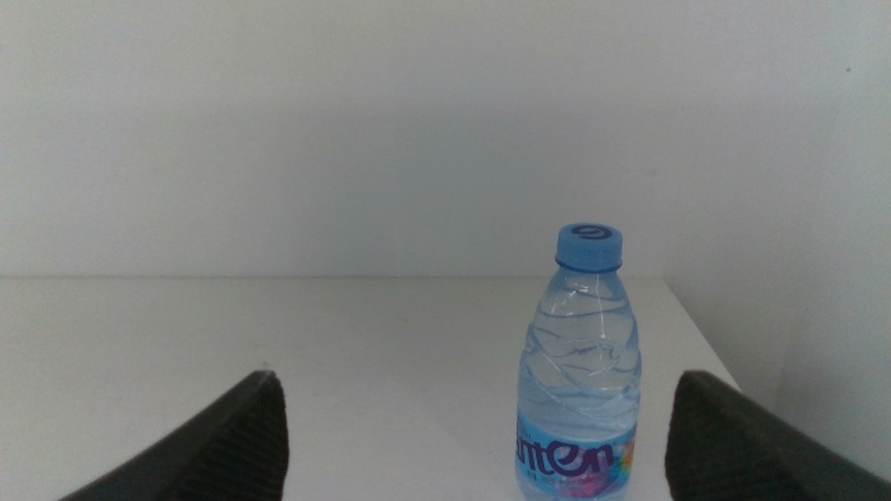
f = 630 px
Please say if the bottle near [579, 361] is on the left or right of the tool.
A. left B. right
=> B
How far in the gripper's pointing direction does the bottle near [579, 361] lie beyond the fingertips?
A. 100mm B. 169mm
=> B
